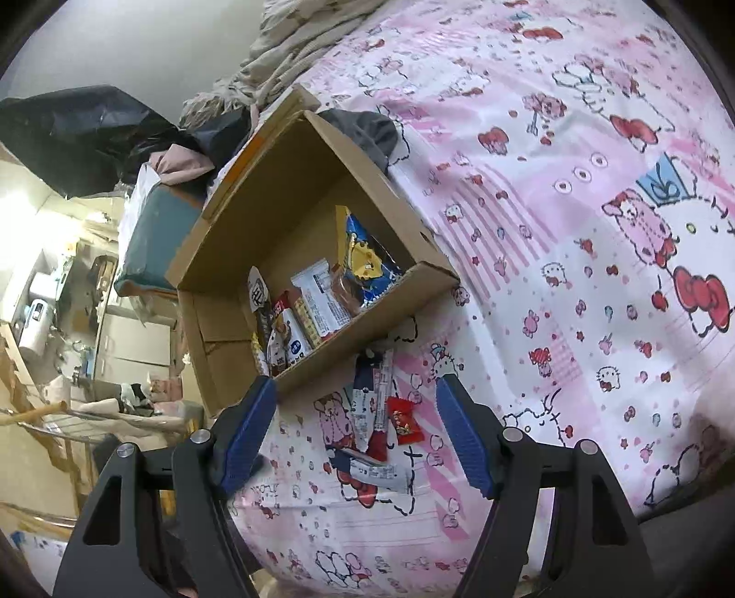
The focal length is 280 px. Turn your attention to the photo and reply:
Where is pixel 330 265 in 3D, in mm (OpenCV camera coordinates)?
(-28, -44, 304)

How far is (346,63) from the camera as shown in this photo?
45.5cm

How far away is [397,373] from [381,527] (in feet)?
0.494

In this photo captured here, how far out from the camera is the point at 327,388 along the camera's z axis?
0.294 m

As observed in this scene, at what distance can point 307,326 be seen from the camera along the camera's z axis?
30.7cm

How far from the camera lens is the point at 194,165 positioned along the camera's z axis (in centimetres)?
83.4

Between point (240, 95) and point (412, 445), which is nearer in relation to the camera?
point (412, 445)

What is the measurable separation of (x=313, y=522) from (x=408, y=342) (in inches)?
9.13

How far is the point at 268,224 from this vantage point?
312 millimetres

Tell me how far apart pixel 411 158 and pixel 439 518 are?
1.135ft

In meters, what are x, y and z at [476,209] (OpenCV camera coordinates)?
(0.101, -0.082, 0.214)

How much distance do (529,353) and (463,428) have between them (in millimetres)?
120

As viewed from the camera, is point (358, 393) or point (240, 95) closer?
point (358, 393)

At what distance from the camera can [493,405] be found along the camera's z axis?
0.577ft

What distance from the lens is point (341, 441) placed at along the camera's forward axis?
0.872ft

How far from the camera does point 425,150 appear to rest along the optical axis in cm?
25.8

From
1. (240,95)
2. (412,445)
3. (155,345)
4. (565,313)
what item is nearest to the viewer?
(565,313)

